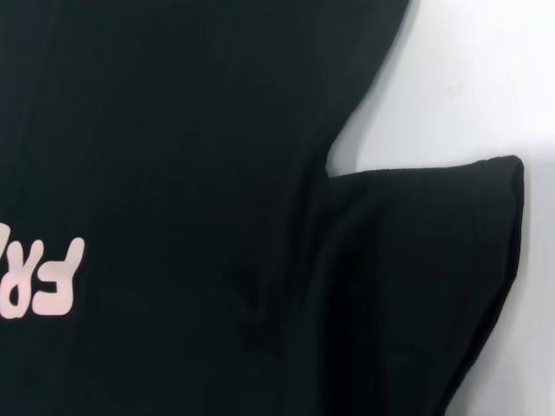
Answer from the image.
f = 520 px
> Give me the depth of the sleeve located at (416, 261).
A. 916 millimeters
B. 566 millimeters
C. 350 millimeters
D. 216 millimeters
D. 216 millimeters
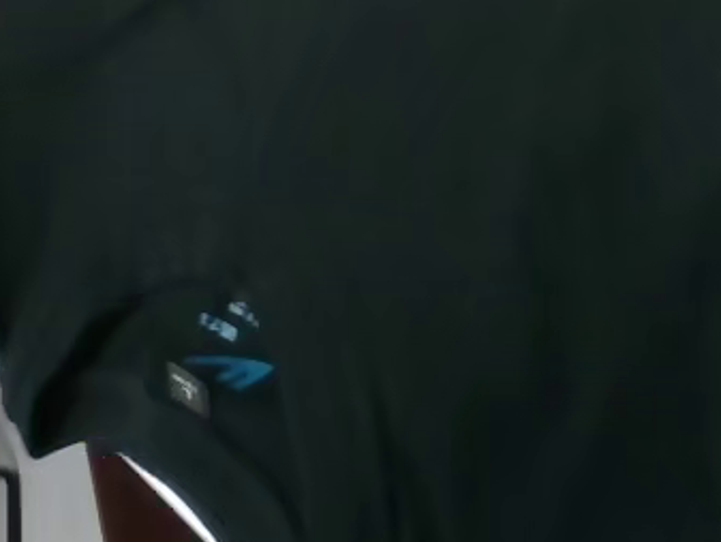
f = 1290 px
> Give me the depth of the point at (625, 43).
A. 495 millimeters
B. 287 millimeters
B. 287 millimeters
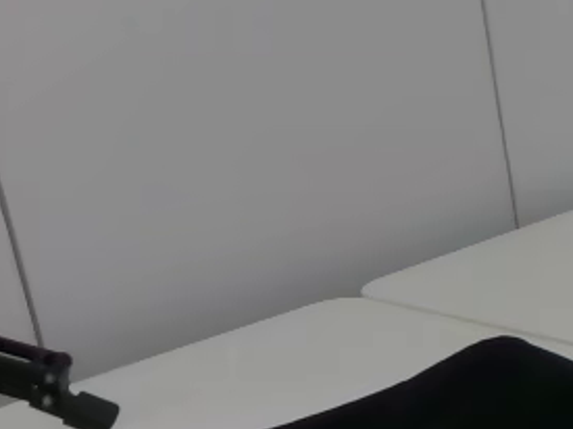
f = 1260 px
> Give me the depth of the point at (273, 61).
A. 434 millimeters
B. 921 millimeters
B. 921 millimeters
